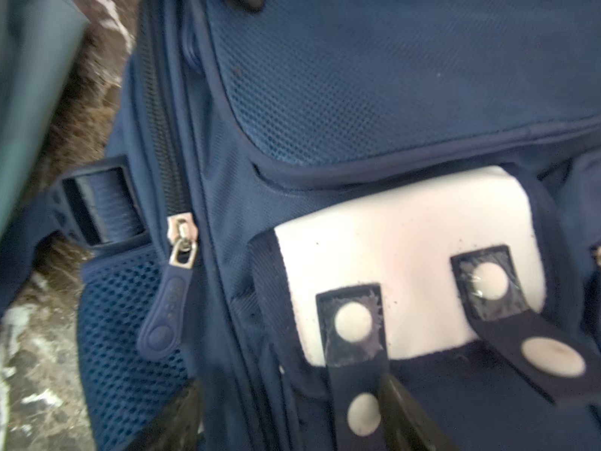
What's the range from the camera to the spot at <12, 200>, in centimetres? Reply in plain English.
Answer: It's about 13.0 cm away.
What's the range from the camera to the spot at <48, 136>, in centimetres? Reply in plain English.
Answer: It's about 16.0 cm away.
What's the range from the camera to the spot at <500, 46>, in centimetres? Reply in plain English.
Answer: It's about 11.9 cm away.
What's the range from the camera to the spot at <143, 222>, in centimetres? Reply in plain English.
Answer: It's about 10.8 cm away.
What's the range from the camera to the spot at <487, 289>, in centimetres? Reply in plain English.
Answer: It's about 10.0 cm away.
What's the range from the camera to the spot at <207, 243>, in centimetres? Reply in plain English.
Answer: It's about 10.1 cm away.
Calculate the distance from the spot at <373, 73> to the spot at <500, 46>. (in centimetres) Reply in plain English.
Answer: They're about 6.6 cm apart.
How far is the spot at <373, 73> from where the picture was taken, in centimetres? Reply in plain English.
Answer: 10.3 cm from the camera.
